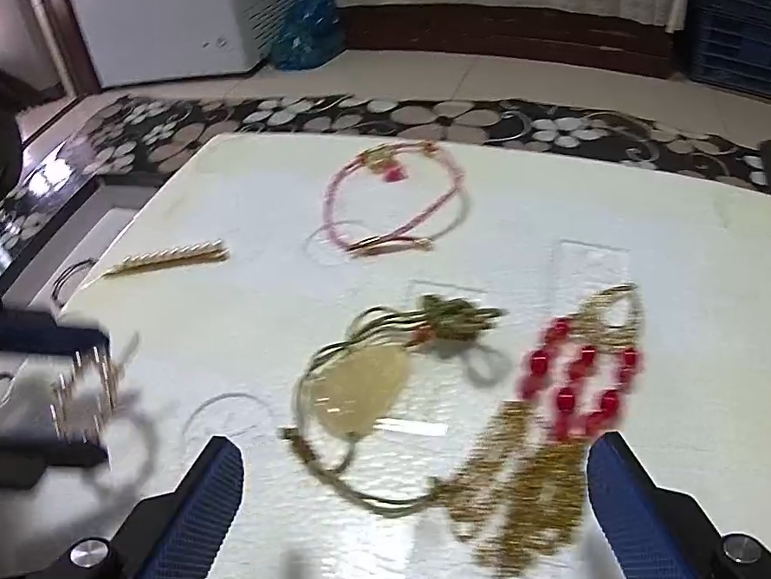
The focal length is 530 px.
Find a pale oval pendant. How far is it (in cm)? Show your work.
Position in the image: (357, 390)
Endpoints: (321, 425), (401, 345)
Apparent span = sqrt((401 - 321)^2 + (425 - 345)^2) = 113 px
Actual span: about 3.8 cm
Depth = focal length * actual span / apparent span = 530 * 3.8 / 113 = 17.8 cm
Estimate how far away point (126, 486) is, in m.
0.156
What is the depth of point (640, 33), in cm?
135.7
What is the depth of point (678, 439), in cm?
15.0
